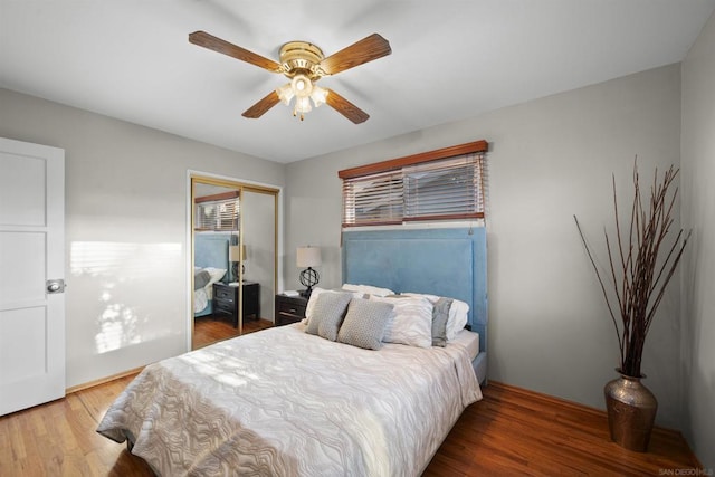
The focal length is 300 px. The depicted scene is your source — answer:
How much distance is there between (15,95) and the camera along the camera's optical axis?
2.42m

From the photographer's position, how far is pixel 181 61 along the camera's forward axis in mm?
2021

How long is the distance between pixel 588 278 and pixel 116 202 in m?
4.30

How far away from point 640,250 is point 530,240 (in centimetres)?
74

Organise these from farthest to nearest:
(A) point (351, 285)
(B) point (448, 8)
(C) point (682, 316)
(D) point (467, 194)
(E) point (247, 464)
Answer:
1. (A) point (351, 285)
2. (D) point (467, 194)
3. (C) point (682, 316)
4. (B) point (448, 8)
5. (E) point (247, 464)

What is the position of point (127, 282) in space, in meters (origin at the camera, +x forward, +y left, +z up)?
(2.99, 2.33, -0.44)

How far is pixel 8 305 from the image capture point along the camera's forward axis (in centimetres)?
230

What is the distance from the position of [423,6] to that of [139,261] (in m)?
3.37

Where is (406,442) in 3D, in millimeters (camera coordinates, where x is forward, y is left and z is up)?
(1451, -239, -1005)

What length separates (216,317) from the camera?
12.7ft

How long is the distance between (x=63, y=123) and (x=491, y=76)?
3.66m

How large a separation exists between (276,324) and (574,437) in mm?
3079

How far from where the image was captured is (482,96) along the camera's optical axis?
8.20 feet

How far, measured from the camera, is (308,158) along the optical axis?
4.28 m

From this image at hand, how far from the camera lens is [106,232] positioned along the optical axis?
2.87m

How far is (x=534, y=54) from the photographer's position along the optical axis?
195 centimetres

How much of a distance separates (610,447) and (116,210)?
4469 mm

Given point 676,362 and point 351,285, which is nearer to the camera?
point 676,362

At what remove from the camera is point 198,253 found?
360 cm

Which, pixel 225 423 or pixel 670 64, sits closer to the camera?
pixel 225 423

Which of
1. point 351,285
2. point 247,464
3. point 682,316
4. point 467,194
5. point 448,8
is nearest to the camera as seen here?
point 247,464

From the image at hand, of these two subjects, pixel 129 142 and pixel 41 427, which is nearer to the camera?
pixel 41 427

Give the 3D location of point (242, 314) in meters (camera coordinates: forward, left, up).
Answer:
(4.09, 1.59, -1.05)
